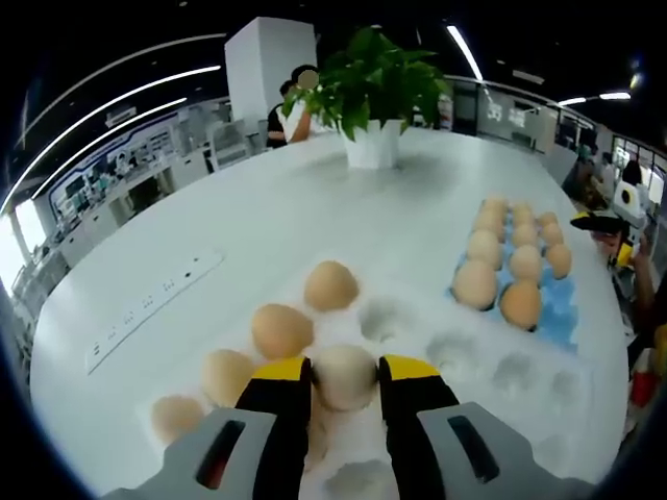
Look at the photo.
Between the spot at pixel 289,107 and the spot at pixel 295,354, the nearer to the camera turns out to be the spot at pixel 295,354.
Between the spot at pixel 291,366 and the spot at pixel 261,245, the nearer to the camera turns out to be the spot at pixel 291,366.
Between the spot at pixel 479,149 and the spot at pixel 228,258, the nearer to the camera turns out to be the spot at pixel 228,258.
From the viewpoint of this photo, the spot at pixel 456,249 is 9.8 inches away.
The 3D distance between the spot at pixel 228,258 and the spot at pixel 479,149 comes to 41.9 inches.
